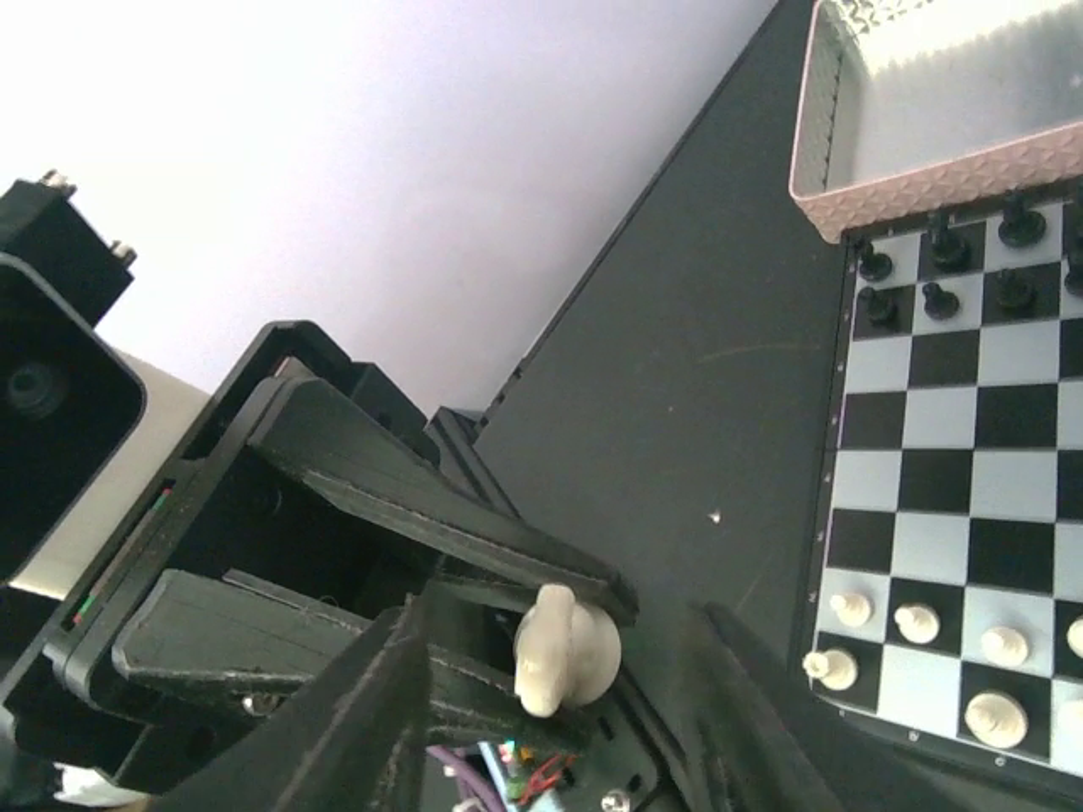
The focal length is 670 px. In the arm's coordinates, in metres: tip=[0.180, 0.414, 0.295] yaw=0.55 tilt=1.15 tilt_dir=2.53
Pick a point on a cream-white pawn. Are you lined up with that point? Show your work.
Cream-white pawn: at (833, 667)
Spot straight below the gripper: (553, 638)
Gap right in the image ≈ -0.058 m (as if seen from straight overhead; perspective puts the point's pixel right of the landing spot)
Gap up in the image ≈ 0.034 m (as if seen from straight overhead; perspective puts the point's pixel below the landing spot)
Image right, in the arm's axes = (cos(yaw), sin(yaw)) = (cos(0.55), sin(0.55)) = (0.853, 0.523)
Image up, in the arm's axes = (-sin(yaw), cos(yaw)) = (-0.523, 0.853)
Move = gap right · image right + gap up · image up = -0.058 · (0.853, 0.523) + 0.034 · (-0.523, 0.853) = (-0.067, -0.001) m
Target = tip + move = (0.180, 0.414) + (-0.067, -0.001) = (0.113, 0.413) m
Distance to move = √((-0.067)² + (-0.001)²) = 0.067 m
Lined up (within 0.02 m)? 0.067 ≥ 0.02, so no
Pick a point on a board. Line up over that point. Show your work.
Board: at (950, 511)
Spot straight below the gripper: (553, 638)
Gap right in the image ≈ 0.008 m
Gap up in the image ≈ 0.097 m
Image right, in the arm's axes = (cos(yaw), sin(yaw)) = (cos(0.55), sin(0.55)) = (0.853, 0.523)
Image up, in the arm's axes = (-sin(yaw), cos(yaw)) = (-0.523, 0.853)
Move = gap right · image right + gap up · image up = 0.008 · (0.853, 0.523) + 0.097 · (-0.523, 0.853) = (-0.044, 0.087) m
Target = tip + move = (0.180, 0.414) + (-0.044, 0.087) = (0.136, 0.501) m
Distance to move = √((-0.044)² + 0.087²) = 0.097 m
Lined up already (within 0.02 m)? 0.097 ≥ 0.02, so no
